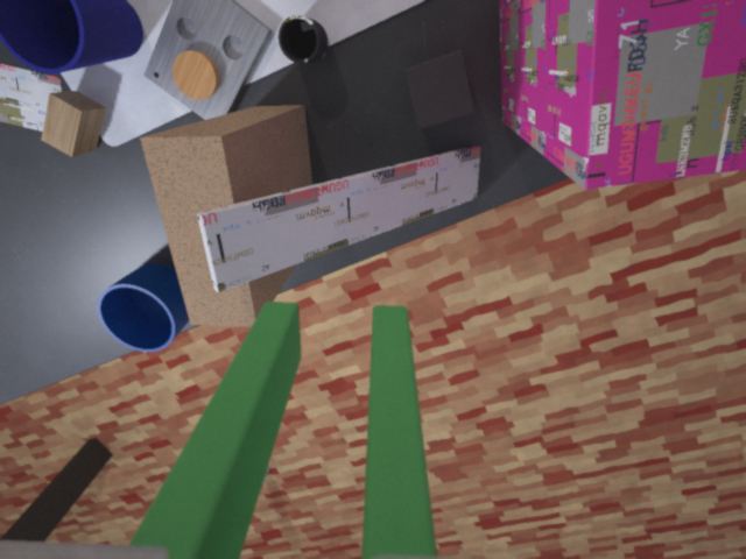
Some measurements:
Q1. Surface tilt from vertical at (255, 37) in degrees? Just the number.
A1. 89

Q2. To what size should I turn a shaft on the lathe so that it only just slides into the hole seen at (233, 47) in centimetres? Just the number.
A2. 1.8

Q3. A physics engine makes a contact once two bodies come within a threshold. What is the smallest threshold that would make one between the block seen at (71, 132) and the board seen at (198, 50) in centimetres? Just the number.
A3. 5.7

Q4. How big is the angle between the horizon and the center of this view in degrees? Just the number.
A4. 62

